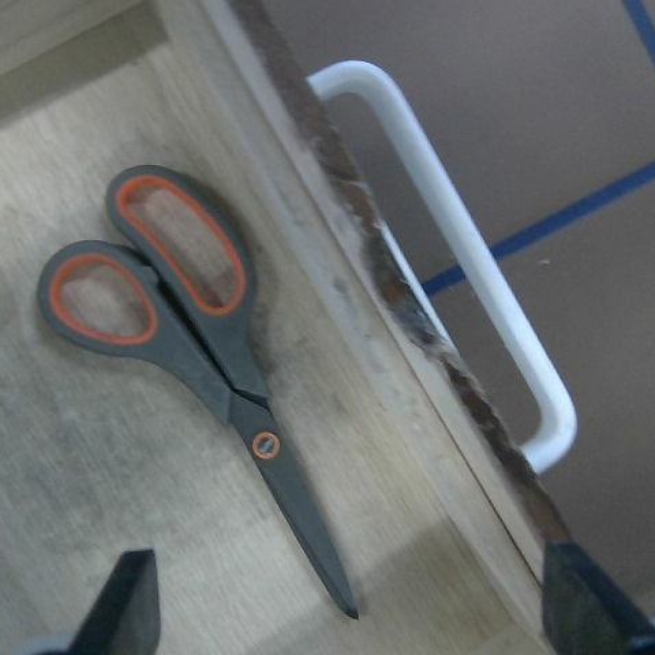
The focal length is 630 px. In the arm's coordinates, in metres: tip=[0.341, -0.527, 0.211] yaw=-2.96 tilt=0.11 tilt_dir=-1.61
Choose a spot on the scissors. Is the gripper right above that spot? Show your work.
Scissors: pixel (188, 279)
Where the gripper would land: (325, 473)
Error right in the image ≈ -0.052 m
Error up in the image ≈ 0.080 m
Image right, in the arm's axes = (cos(yaw), sin(yaw)) = (cos(-2.96), sin(-2.96)) = (-0.984, -0.181)
Image up, in the arm's axes = (-sin(yaw), cos(yaw)) = (0.181, -0.984)
Move = error right × image right + error up × image up = -0.052 × (-0.984, -0.181) + 0.080 × (0.181, -0.984) = (0.066, -0.069) m
New position = tip + move = (0.341, -0.527) + (0.066, -0.069) = (0.407, -0.596) m
Length of the move = √(0.066² + (-0.069)²) = 0.095 m
Lined up (within 0.02 m)? 0.095 ≥ 0.02, so no
